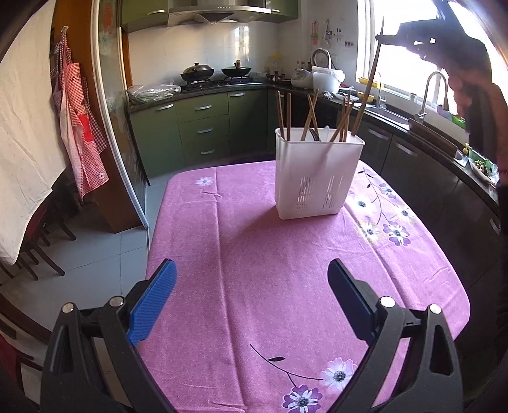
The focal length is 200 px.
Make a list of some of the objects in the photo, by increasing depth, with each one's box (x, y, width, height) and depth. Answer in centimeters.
white plastic basket: [275, 128, 90, 92], 30.8 cm
clear plastic bag: [127, 81, 54, 23], 123.1 cm
black frying pan: [181, 69, 33, 13], 148.6 cm
black frying pan: [222, 67, 29, 11], 159.6 cm
gas stove: [182, 77, 80, 14], 160.0 cm

